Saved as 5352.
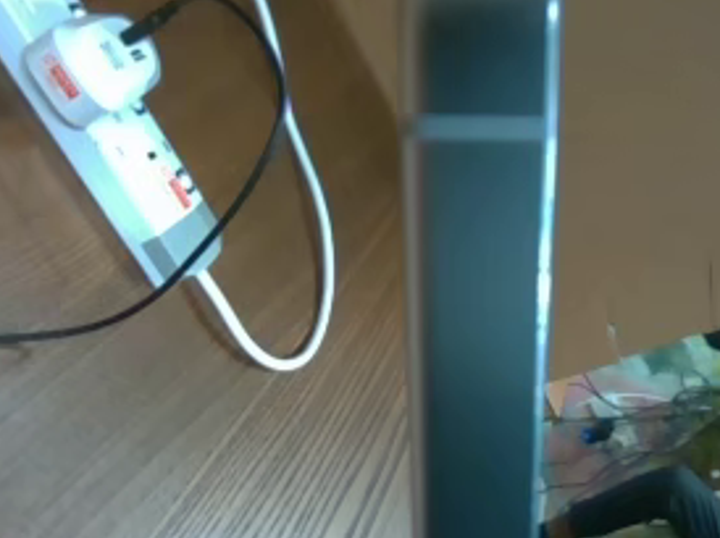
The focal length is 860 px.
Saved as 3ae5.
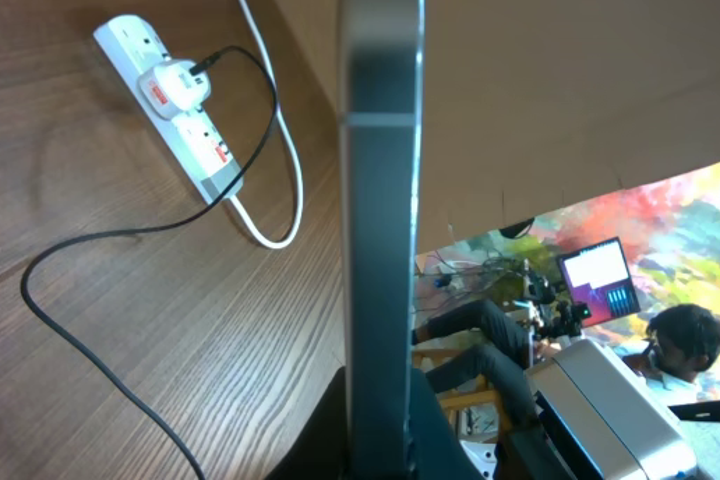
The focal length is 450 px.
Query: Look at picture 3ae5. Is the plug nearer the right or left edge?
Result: left
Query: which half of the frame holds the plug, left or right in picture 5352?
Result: left
